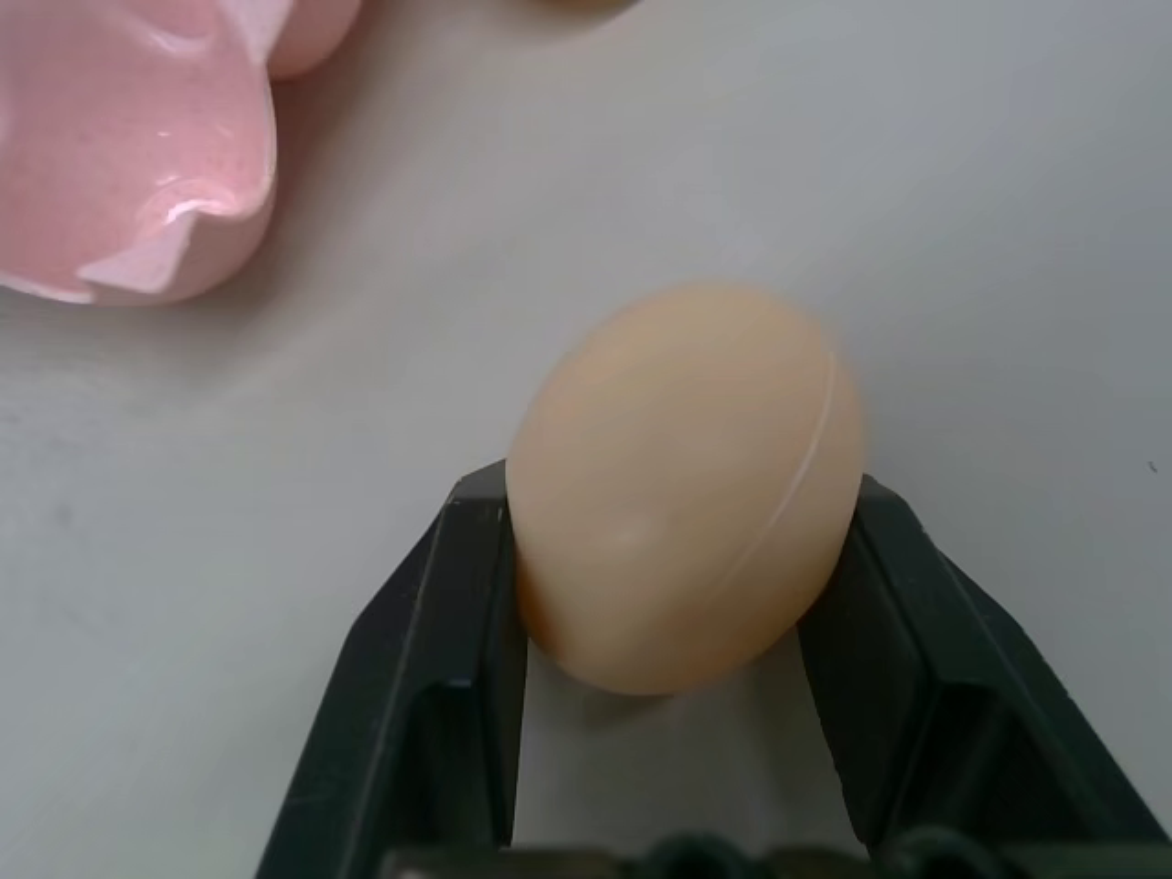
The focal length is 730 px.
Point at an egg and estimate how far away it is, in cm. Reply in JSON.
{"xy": [685, 462], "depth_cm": 6.8}
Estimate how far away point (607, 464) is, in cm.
7.0
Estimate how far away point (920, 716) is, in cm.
6.2
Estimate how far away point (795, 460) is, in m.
0.068
